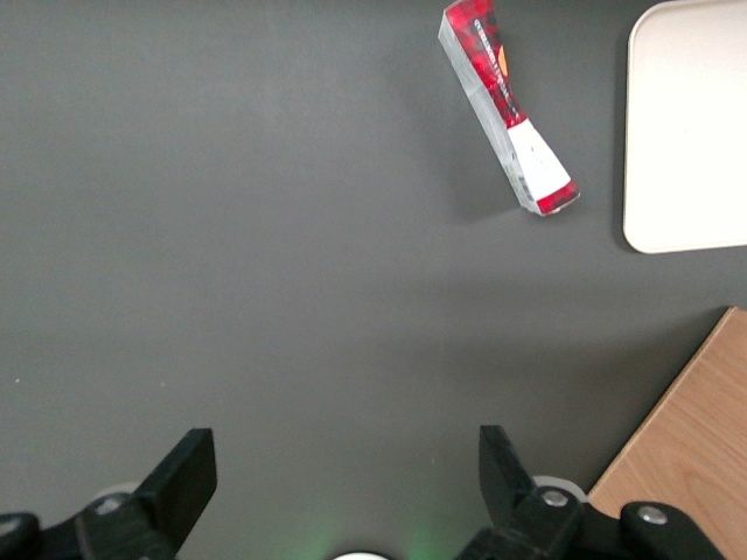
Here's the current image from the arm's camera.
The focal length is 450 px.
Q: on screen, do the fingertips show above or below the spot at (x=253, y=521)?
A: Above
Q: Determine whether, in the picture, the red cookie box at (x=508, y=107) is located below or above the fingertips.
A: Above
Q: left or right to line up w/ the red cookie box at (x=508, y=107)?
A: Right
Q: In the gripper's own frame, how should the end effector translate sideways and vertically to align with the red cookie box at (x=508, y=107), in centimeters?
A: Right 13.3cm, up 17.0cm
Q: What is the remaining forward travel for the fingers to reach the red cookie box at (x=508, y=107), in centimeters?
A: 27.6cm
